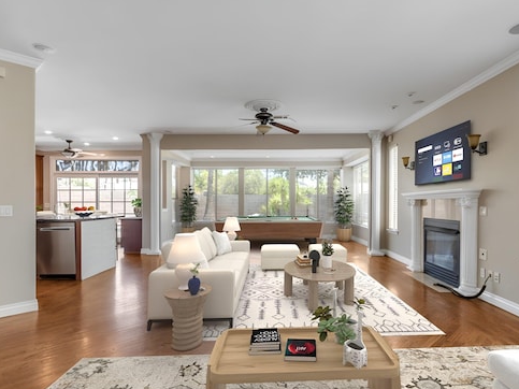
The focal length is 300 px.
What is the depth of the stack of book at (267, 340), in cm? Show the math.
Edges: (249, 342), (281, 343)
True span ≈ 19.2 cm
Span in pixels = √((281 - 249)² + (343 - 342)²) = 32 px
Depth = focal length × true span / span in pixels = 300 × 19.2 / 32 = 180.0 cm
